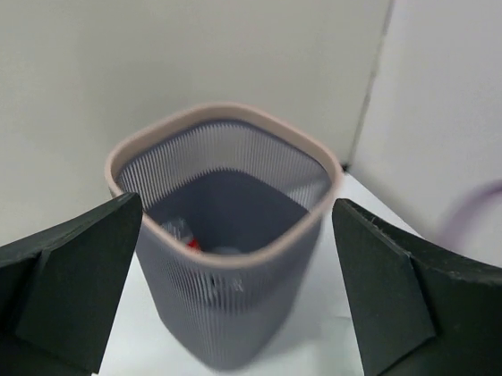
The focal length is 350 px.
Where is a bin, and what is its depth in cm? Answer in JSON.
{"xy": [223, 168], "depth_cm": 59.0}
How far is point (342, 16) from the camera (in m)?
0.68
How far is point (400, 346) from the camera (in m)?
0.08
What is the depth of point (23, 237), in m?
0.63
